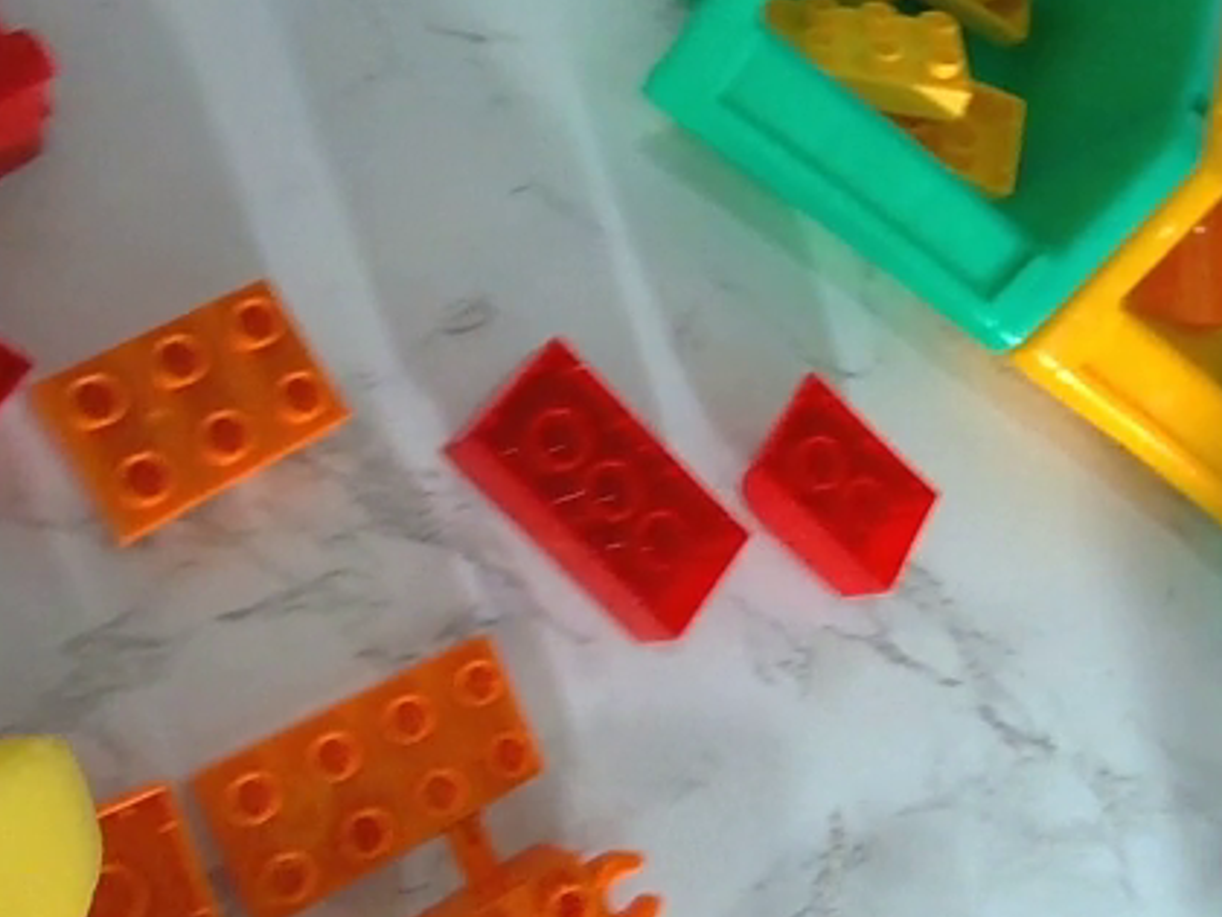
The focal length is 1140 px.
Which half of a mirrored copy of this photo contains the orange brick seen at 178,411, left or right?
right
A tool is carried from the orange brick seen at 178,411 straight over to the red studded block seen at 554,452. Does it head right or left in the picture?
right
